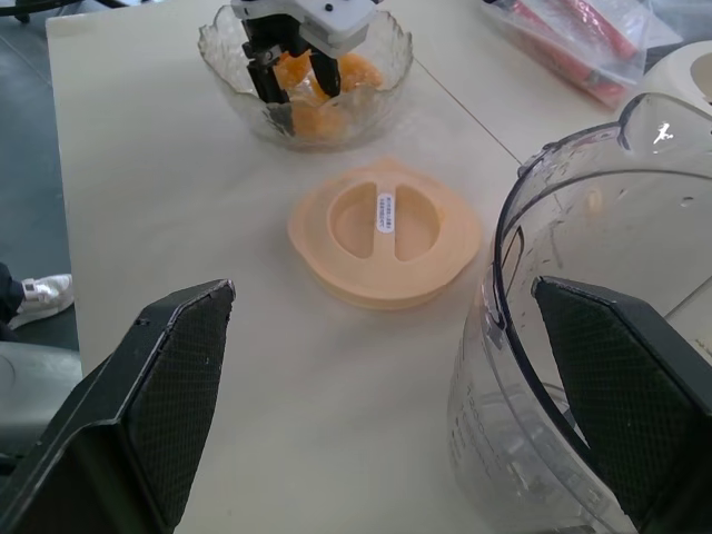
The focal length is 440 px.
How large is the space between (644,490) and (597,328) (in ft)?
0.082

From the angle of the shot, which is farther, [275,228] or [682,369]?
[275,228]

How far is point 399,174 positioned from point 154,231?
20.0cm

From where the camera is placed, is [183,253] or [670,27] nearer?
[183,253]

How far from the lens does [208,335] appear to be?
85 millimetres

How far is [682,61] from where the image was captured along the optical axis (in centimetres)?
23.0

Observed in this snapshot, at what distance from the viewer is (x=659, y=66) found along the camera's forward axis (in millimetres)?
237

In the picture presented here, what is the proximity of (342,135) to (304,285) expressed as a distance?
15.9 centimetres

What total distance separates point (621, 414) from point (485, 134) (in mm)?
396

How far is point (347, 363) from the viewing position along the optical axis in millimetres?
281

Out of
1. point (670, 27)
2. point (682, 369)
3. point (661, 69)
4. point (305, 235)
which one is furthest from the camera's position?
point (670, 27)

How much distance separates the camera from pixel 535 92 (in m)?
0.471

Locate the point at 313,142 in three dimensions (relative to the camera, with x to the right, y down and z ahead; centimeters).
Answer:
(-3.7, -11.2, 40.0)

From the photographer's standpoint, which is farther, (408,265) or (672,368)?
(408,265)

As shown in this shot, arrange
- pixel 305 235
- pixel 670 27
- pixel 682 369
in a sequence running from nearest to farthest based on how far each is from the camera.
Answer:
pixel 682 369 → pixel 305 235 → pixel 670 27

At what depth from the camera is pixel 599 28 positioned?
1.535 feet

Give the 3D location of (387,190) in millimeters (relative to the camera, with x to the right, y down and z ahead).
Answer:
(25, -58, 336)

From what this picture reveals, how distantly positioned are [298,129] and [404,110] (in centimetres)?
12.1

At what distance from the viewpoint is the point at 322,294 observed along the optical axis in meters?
0.311

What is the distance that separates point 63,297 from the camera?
3.403ft

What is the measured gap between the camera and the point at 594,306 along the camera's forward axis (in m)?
0.078

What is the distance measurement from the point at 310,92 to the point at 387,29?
0.340 feet

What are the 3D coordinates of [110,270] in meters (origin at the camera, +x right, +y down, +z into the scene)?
(-0.181, 0.003, 0.327)
